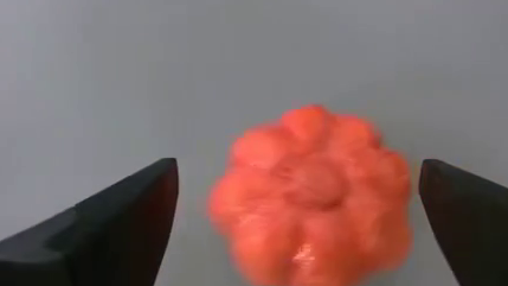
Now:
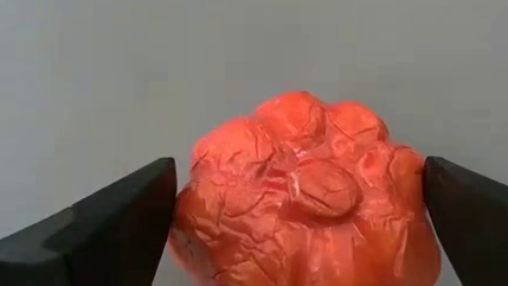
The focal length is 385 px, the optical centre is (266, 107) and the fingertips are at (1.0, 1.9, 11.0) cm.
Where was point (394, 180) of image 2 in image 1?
[378, 179]
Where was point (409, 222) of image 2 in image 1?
[386, 211]
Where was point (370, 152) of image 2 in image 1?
[360, 156]
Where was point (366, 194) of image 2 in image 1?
[352, 188]
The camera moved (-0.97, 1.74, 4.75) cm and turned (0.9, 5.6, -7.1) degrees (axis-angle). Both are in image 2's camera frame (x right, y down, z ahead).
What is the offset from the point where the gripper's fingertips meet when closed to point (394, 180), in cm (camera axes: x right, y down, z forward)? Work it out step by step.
Same point in image 1: (378, 179)
Lens distortion: small
With the camera's turn undone = (378, 179) rotated by (-0.9, -5.6, 7.1) degrees = (329, 194)
Disparity in x = 329 − 394 = -65 px
Pixels from centre = 329 − 266 = 63 px
Depth = (focal length × move right − pixels from centre × move ahead) / disparity = (385 × (-0.97) − 63 × 4.75) / (-65) = (-373.45 − 299.25) / (-65) = -672.7 / (-65) = 10.3 cm
Right of the camera = (x − centre x) × depth / focal length = (394 − 266) × 10.3 / 385 = 3.4 cm
Down from the camera = (y − centre y) × depth / focal length = (180 − 107) × 10.3 / 385 = 2.0 cm
From the fingertips = (right, down, depth) − fingertips = (3.4, 2.0, 10.3) − (1.0, 1.9, 11.0) = (2.4, 0.1, -0.7) cm
Would closing now pinch that exact spot? maybe
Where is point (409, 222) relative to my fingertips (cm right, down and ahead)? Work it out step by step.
Same point in image 1: (386, 211)
Lens distortion: small
With the camera's turn undone = (386, 211) rotated by (-0.9, -5.6, 7.1) degrees = (333, 226)
Disparity in x = 333 − 409 = -76 px
Pixels from centre = 333 − 266 = 67 px
Depth = (focal length × move right − pixels from centre × move ahead) / disparity = (385 × (-0.97) − 67 × 4.75) / (-76) = (-373.45 − 318.25) / (-76) = -691.7 / (-76) = 9.1 cm
Right of the camera = (x − centre x) × depth / focal length = (409 − 266) × 9.1 / 385 = 3.4 cm
Down from the camera = (y − centre y) × depth / focal length = (222 − 107) × 9.1 / 385 = 2.7 cm
From the fingertips = (right, down, depth) − fingertips = (3.4, 2.7, 9.1) − (1.0, 1.9, 11.0) = (2.4, 0.8, -1.9) cm
Would closing now pinch that exact spot? maybe
